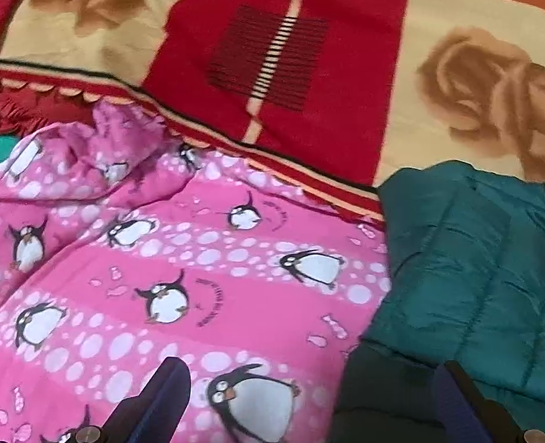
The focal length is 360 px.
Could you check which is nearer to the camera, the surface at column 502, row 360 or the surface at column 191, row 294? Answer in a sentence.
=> The surface at column 502, row 360 is closest.
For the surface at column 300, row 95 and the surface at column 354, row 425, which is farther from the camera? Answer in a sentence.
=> The surface at column 300, row 95 is deeper.
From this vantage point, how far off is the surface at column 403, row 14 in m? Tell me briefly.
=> Roughly 0.339 metres.
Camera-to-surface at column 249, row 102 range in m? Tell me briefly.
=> 0.367 metres, roughly.
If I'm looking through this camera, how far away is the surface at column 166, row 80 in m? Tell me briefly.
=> Somewhere near 0.351 metres.
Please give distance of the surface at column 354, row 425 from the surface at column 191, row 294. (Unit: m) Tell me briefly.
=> Around 0.159 metres.
